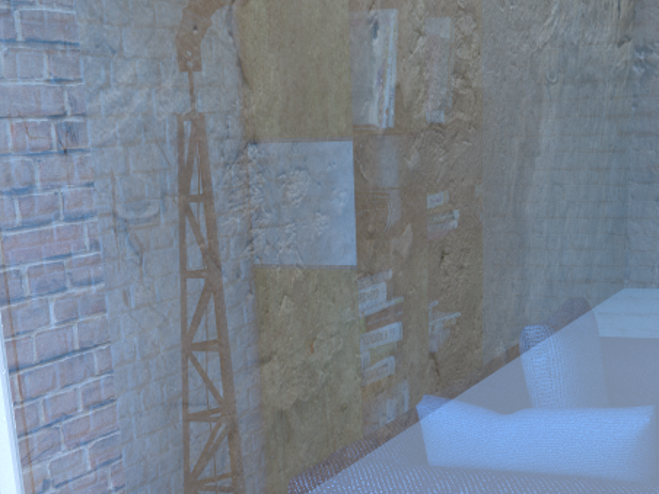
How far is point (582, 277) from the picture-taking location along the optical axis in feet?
7.10

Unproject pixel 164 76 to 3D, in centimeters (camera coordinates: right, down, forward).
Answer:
(-29, -29, 244)

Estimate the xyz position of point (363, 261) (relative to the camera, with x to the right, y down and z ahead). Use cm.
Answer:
(6, 3, 232)

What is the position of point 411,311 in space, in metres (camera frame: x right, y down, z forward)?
(0.15, 0.11, 2.29)

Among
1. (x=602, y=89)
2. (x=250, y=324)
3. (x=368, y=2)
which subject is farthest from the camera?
(x=250, y=324)

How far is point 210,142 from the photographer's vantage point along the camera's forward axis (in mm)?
2422

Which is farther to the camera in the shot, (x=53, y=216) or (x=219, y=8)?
(x=53, y=216)

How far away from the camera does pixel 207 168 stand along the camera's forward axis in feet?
7.97

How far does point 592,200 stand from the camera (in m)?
2.15

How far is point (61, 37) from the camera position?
2.52 meters

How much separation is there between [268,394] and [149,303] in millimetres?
294

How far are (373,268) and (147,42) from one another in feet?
1.87

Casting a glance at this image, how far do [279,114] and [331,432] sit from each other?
0.56m

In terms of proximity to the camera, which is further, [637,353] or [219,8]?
[219,8]

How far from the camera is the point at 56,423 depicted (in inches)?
104

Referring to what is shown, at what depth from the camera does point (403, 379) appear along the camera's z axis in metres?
2.31

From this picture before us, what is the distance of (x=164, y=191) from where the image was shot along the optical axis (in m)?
2.47

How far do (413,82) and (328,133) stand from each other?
6.8 inches

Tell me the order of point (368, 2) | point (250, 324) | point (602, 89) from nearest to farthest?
point (602, 89)
point (368, 2)
point (250, 324)

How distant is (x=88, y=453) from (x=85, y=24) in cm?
81

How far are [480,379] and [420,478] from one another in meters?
0.22

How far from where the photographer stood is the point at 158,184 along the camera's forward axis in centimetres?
248
